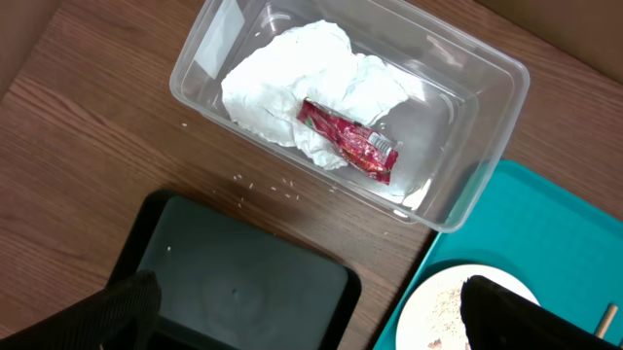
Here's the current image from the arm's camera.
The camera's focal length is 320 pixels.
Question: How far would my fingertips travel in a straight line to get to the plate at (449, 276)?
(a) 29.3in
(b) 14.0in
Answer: b

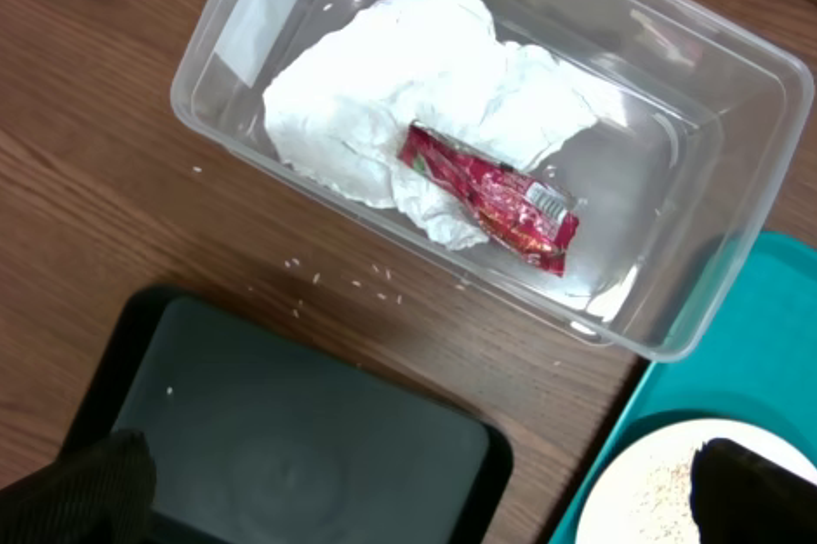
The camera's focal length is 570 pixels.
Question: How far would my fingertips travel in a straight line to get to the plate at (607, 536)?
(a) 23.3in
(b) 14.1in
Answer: b

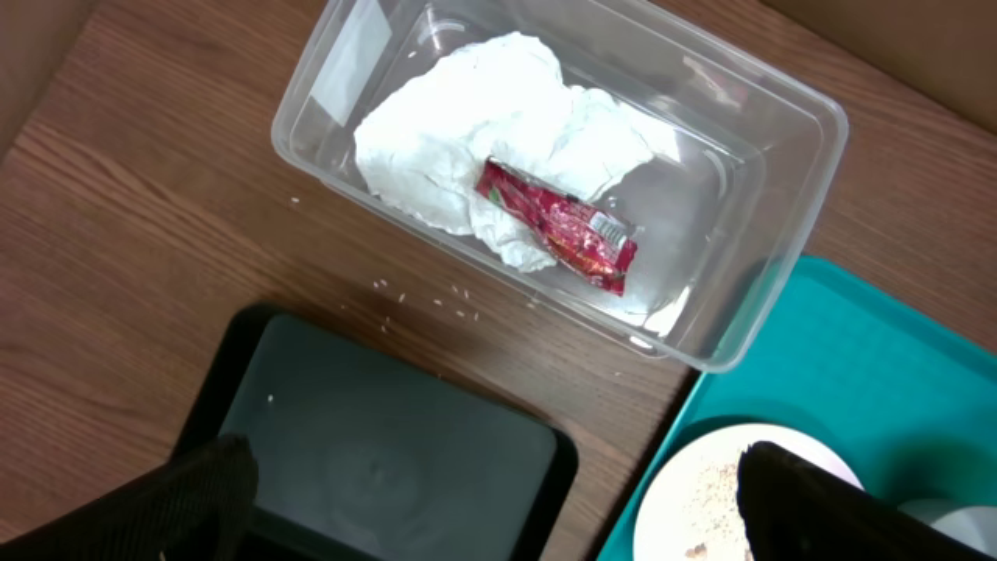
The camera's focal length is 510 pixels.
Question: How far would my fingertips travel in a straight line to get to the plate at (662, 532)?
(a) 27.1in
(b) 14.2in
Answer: b

